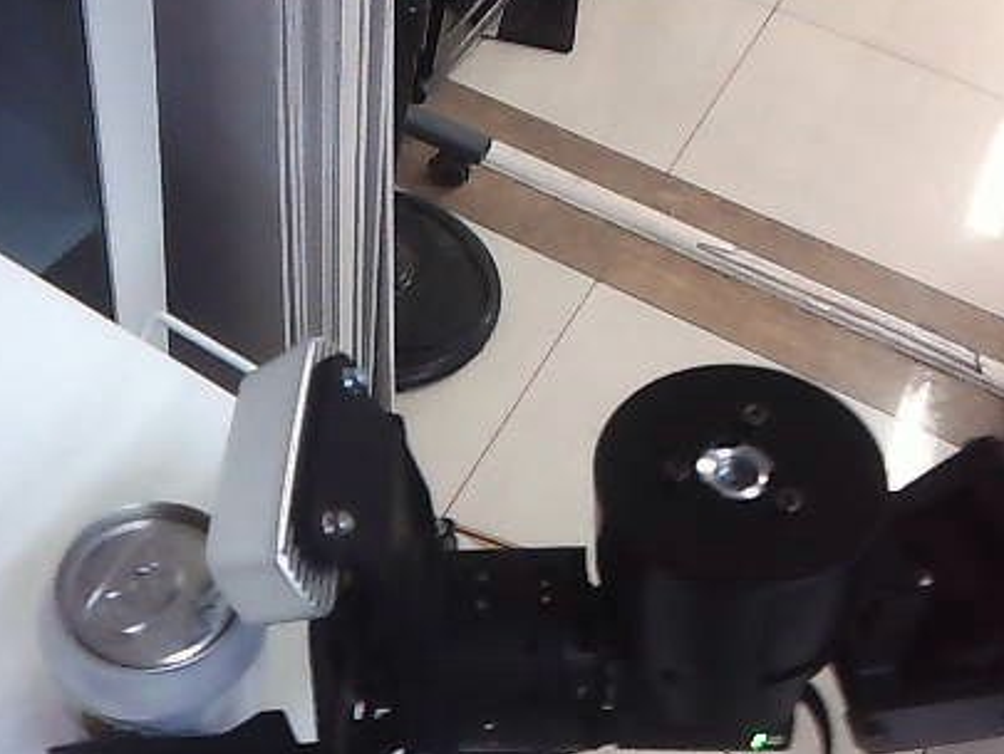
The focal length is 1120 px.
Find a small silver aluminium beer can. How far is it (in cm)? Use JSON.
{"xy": [149, 651], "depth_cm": 30.1}
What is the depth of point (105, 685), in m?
0.30
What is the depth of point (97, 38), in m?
0.82
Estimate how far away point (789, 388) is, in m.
0.26
